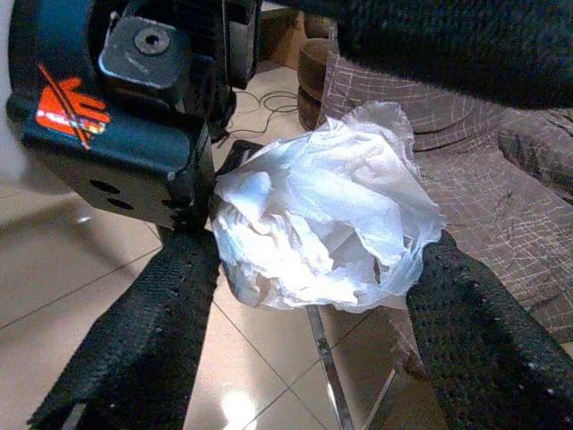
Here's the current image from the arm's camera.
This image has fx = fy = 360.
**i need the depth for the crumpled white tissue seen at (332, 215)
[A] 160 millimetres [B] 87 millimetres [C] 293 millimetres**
[B] 87 millimetres

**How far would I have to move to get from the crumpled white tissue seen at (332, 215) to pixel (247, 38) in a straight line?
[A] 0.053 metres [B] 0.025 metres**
[A] 0.053 metres

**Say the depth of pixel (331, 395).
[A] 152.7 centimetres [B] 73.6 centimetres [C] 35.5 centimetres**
[B] 73.6 centimetres

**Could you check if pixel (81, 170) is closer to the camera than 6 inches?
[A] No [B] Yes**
[B] Yes

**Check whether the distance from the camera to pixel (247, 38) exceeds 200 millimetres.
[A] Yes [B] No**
[B] No

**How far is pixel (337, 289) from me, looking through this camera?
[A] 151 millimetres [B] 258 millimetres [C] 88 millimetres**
[C] 88 millimetres

